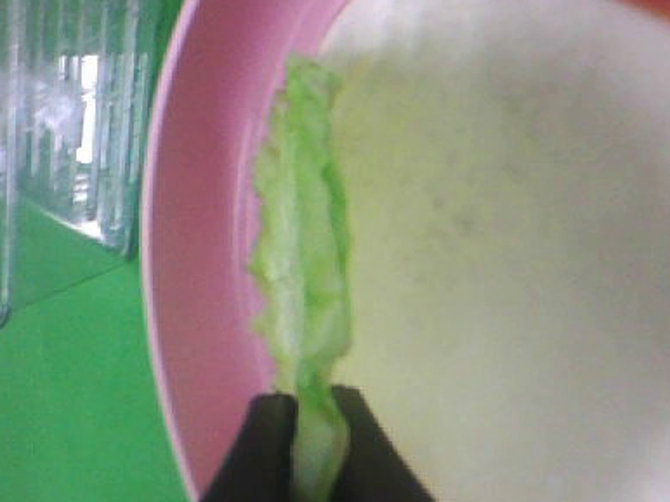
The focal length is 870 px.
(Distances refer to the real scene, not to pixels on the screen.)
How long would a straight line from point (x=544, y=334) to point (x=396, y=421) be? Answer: 3.8cm
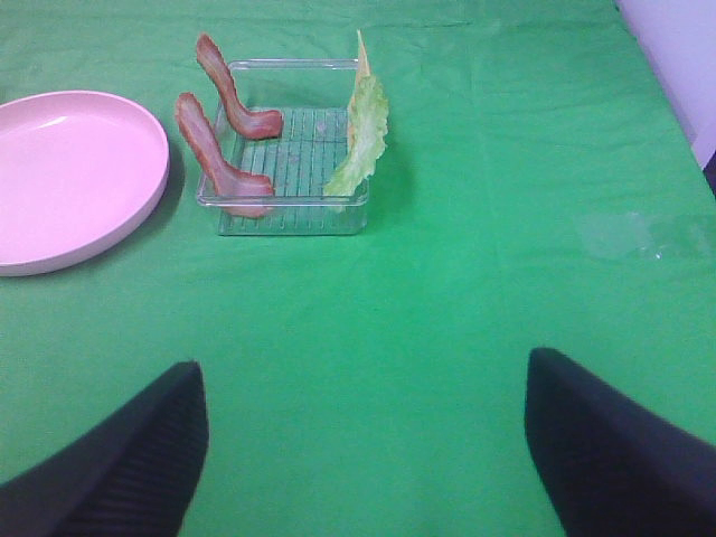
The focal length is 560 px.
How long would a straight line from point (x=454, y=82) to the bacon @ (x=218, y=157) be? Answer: 27.4cm
